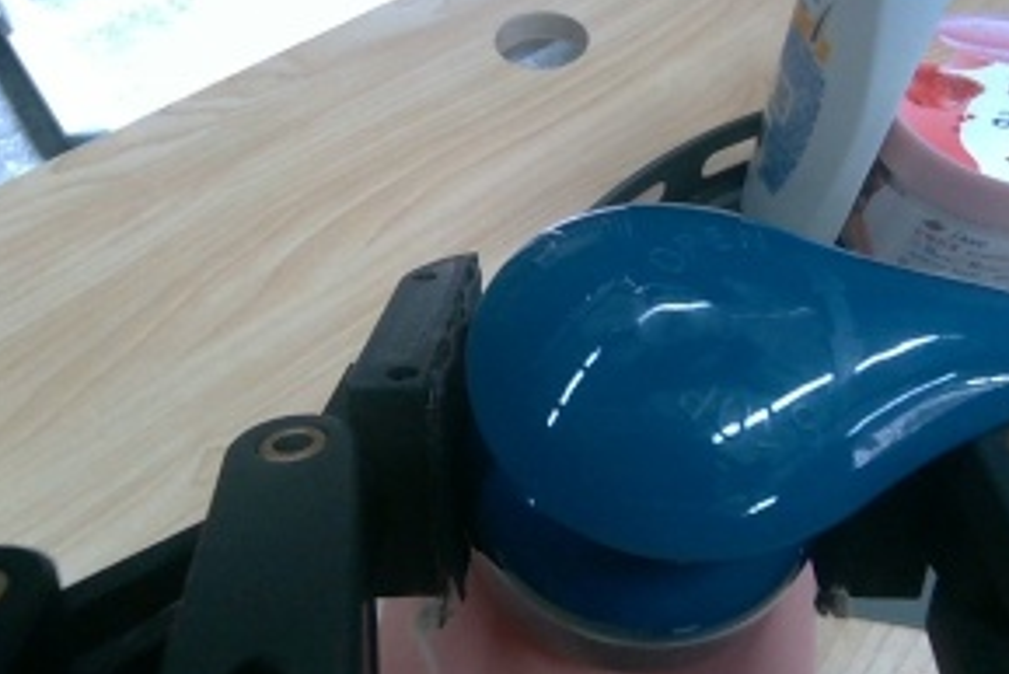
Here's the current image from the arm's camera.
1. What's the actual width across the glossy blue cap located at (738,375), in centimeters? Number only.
4.6
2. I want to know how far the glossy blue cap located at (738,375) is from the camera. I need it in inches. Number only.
2.7
